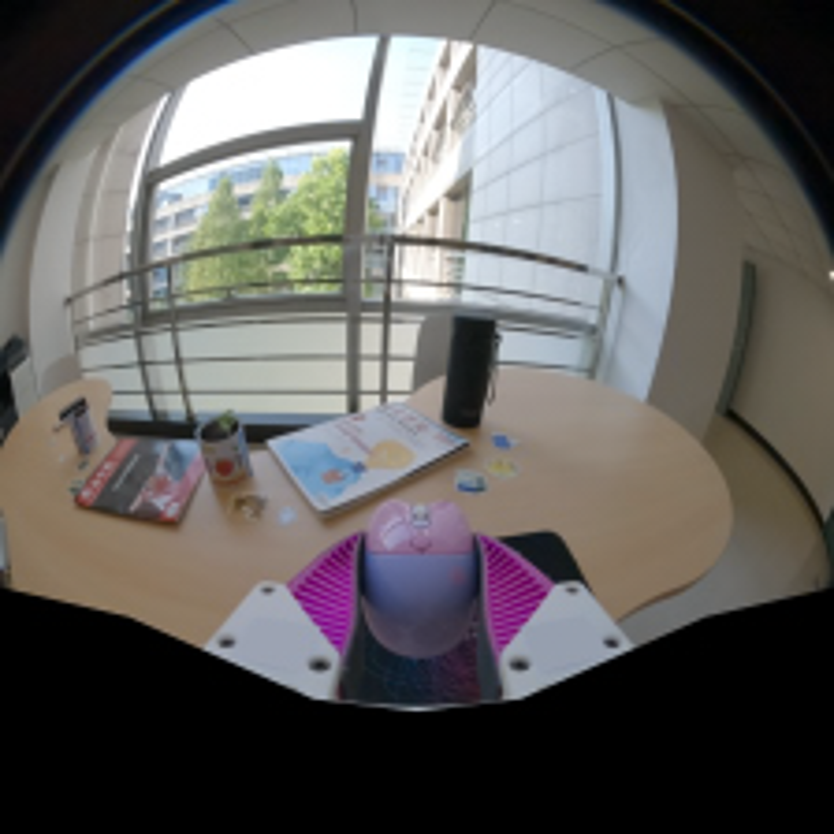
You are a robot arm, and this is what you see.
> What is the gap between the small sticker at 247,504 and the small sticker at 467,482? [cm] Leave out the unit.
27.1
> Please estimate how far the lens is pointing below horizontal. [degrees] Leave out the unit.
29
